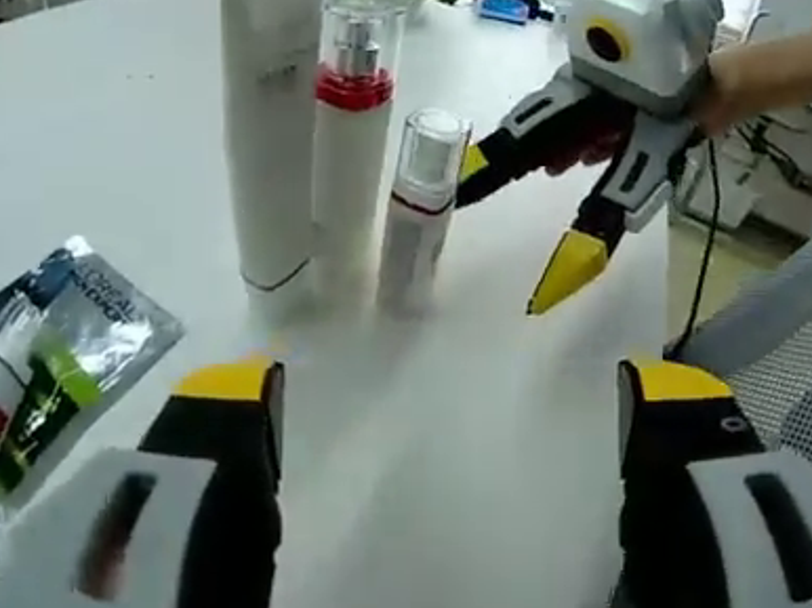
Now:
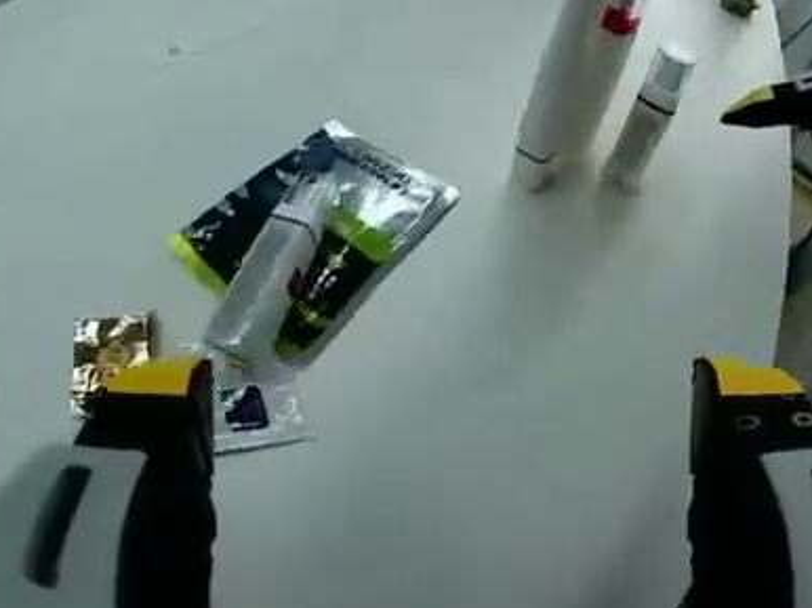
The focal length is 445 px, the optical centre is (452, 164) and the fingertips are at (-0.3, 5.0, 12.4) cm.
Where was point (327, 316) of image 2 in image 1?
[29, 460]
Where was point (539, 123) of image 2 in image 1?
[247, 239]
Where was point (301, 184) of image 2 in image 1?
[13, 313]
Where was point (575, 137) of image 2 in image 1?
[336, 252]
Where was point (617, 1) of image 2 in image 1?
[348, 61]
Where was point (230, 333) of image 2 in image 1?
out of view
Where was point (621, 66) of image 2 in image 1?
[378, 154]
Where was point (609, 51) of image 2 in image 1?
[347, 134]
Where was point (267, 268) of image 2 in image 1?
out of view
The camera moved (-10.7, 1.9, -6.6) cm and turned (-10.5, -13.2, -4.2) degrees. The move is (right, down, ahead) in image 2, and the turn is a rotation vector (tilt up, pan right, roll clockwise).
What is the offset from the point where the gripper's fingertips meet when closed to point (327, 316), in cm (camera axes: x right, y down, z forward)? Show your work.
Match in image 1: (29, 460)
Lens distortion: too large to triangulate
Depth ~ 22.6 cm
Right of the camera ~ -6.9 cm
Down from the camera ~ 8.3 cm
From the fingertips = (right, down, depth) - fingertips = (-6.9, 8.3, 22.6) - (-0.3, 5.0, 12.4) = (-6.6, 3.3, 10.2) cm
Would the fingertips close on that exact spot? no
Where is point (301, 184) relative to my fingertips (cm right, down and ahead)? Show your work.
Match in image 1: (13, 313)
Lens distortion: too large to triangulate
Depth ~ 26.5 cm
Right of the camera ~ -9.4 cm
Down from the camera ~ 1.2 cm
From the fingertips = (right, down, depth) - fingertips = (-9.4, 1.2, 26.5) - (-0.3, 5.0, 12.4) = (-9.1, -3.8, 14.1) cm
Would the fingertips close on that exact spot? no
